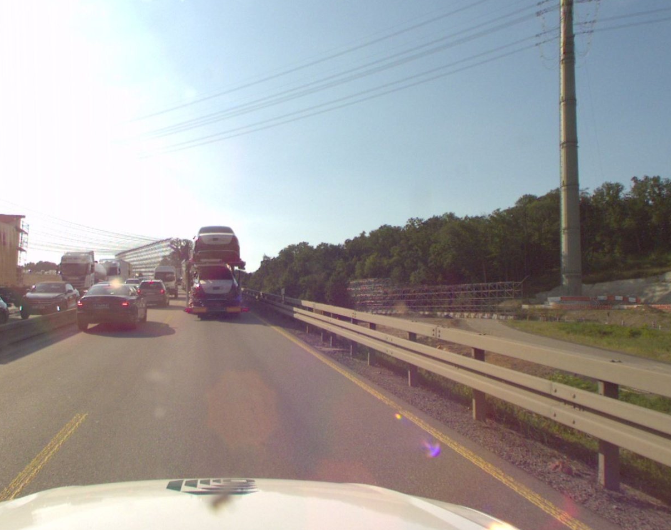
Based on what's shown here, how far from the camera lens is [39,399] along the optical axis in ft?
20.4

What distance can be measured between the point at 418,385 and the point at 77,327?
11177 millimetres

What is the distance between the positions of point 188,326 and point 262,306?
1055 cm

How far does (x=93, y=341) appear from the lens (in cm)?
1262

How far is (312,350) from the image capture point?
11.8 metres

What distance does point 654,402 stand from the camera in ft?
139

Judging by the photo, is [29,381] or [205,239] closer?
[29,381]

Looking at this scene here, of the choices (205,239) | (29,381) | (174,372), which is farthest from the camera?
(205,239)

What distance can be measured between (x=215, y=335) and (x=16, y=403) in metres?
8.91

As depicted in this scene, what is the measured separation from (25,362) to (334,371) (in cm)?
568

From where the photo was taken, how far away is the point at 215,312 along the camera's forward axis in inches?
811

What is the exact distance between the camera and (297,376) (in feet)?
28.2

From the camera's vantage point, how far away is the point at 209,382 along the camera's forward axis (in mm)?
7842

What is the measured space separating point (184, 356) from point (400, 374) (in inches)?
162

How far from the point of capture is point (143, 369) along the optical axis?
880 cm

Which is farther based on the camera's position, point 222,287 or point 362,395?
point 222,287

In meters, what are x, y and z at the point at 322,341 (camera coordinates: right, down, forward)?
(-0.46, 1.91, 13.87)

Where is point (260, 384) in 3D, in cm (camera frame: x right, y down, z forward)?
(-114, 171, 777)

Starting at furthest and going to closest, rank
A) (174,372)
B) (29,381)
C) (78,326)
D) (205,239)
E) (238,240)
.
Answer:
(238,240)
(205,239)
(78,326)
(174,372)
(29,381)

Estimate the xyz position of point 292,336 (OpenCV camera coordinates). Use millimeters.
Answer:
(-1269, 1900, 14684)

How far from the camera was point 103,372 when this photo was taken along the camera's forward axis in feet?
27.4

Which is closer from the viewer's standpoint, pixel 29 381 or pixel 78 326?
pixel 29 381

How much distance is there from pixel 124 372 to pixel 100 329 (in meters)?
8.22
